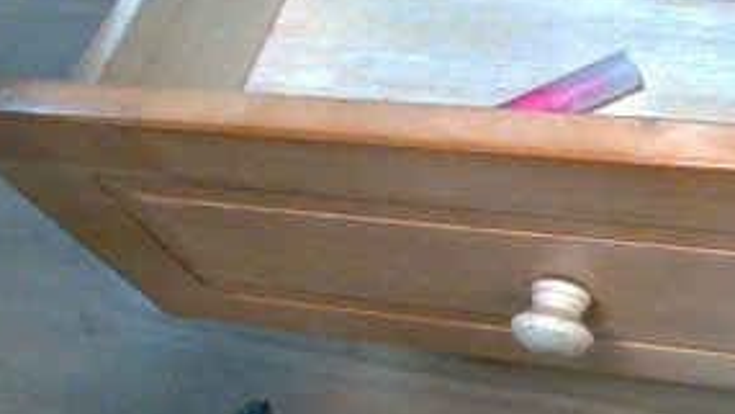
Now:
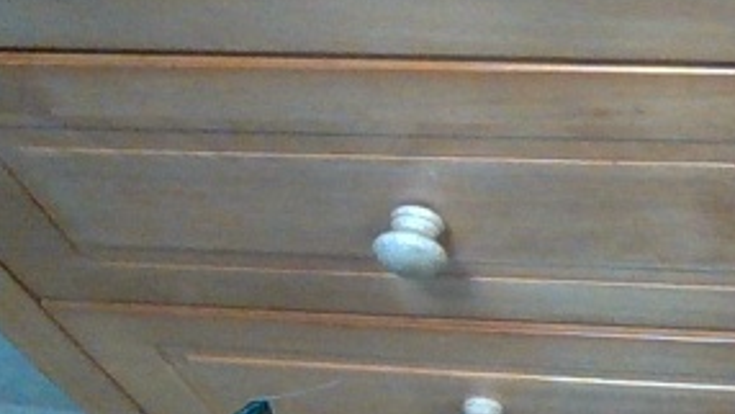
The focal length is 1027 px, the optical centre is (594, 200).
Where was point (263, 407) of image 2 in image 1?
on the gripper
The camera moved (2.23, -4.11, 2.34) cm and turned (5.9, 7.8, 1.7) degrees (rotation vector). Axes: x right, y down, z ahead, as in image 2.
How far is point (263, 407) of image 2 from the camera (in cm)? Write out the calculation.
In image 1: it moves with the camera, so can't triangulate
Depth ~ 9.9 cm
